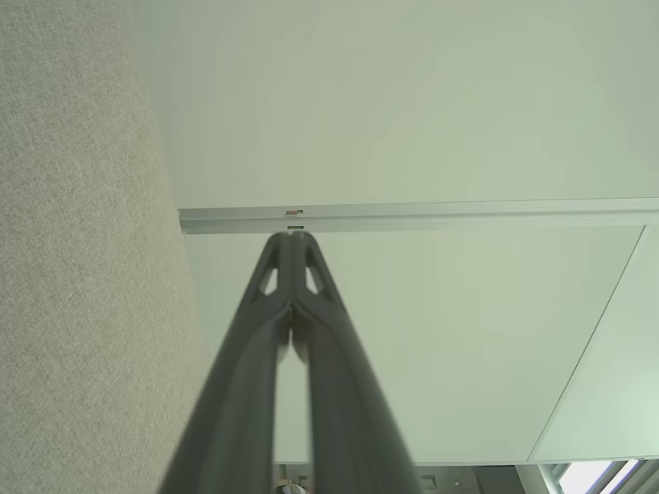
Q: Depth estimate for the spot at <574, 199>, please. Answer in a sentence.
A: It's 74.1 cm away.
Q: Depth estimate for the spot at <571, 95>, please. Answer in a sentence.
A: The depth is 63.5 cm.
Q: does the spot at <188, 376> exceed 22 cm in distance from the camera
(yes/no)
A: Yes.
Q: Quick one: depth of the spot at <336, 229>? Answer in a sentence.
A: I'd say 78.5 cm.
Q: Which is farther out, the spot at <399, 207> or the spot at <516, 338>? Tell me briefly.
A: Looks like the spot at <516, 338>.
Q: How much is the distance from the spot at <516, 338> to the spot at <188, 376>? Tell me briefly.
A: Just about 79.8 cm.
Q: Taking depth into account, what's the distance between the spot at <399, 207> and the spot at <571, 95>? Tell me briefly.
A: approx 31.8 cm
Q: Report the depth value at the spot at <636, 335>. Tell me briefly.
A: Roughly 96.5 cm.
